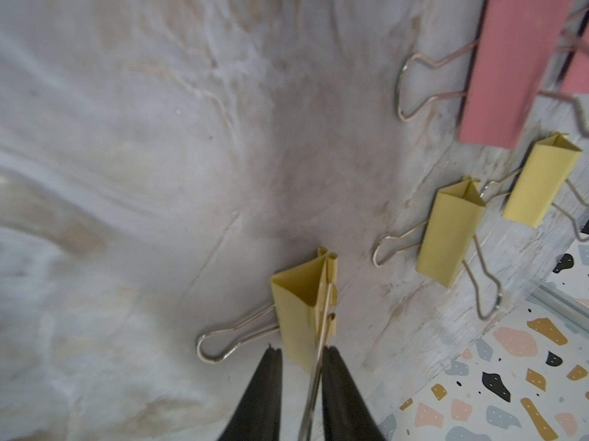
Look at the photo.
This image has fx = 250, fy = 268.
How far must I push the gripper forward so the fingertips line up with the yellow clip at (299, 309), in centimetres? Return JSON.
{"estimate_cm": 0.6}
